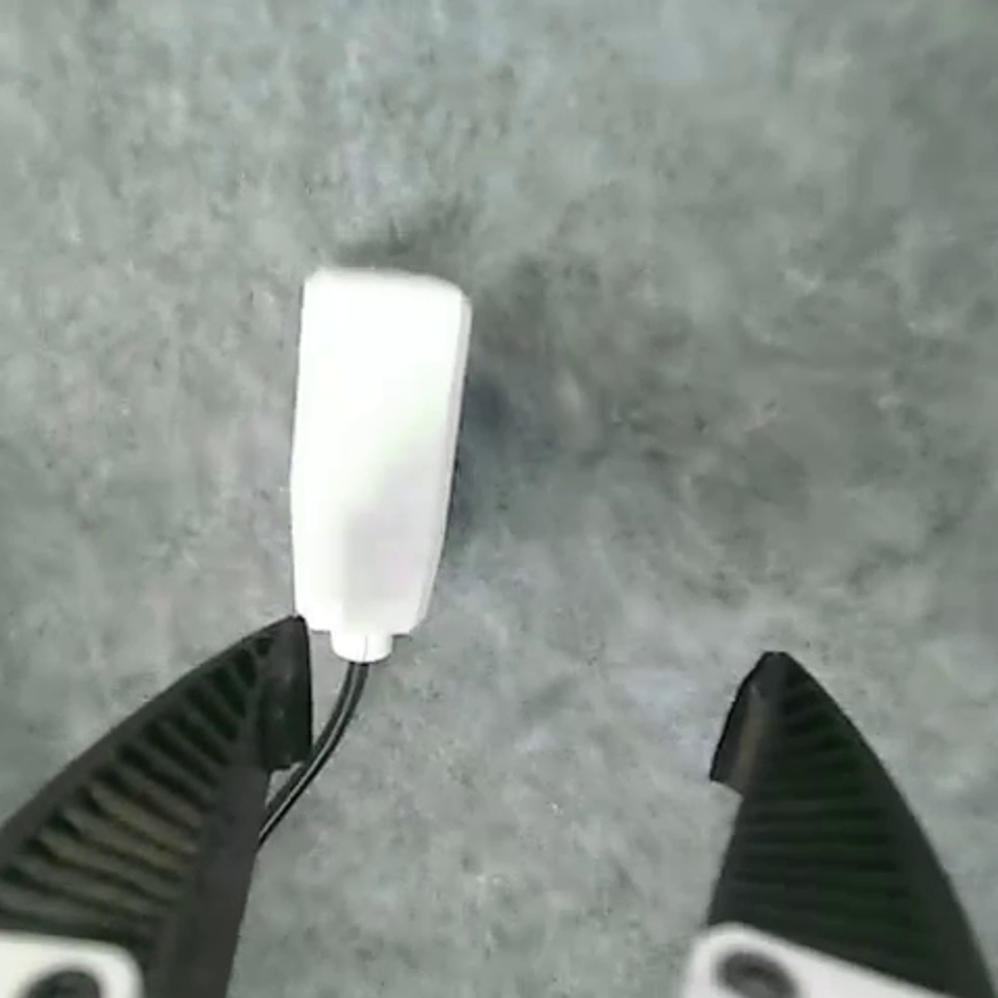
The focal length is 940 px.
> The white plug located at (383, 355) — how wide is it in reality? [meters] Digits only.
0.02
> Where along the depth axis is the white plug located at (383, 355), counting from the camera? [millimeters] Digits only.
123
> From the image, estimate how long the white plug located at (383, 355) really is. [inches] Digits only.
2
